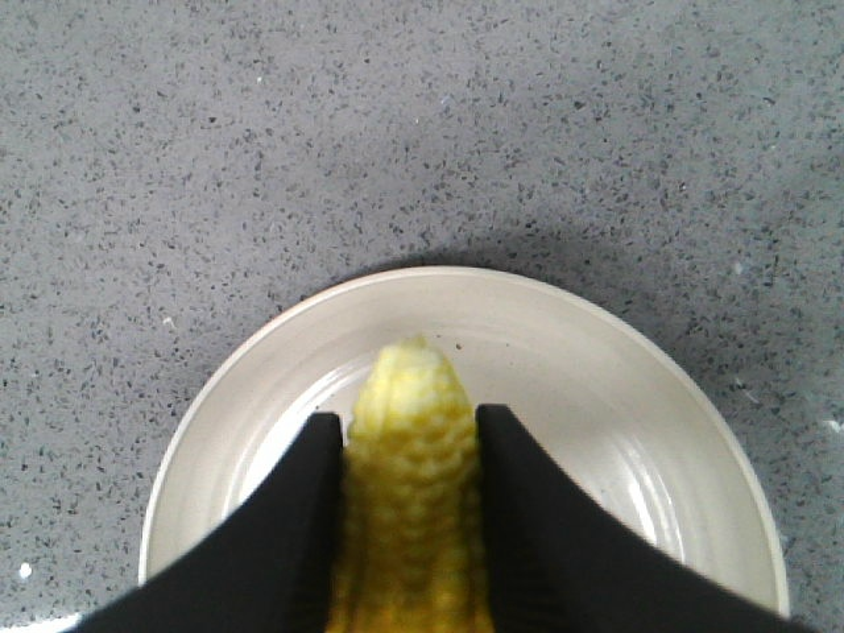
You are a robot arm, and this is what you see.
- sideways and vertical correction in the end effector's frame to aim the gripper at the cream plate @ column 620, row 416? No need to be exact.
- Right by 7 cm; down by 5 cm
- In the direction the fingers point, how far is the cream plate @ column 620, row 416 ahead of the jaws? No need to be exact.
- 8 cm
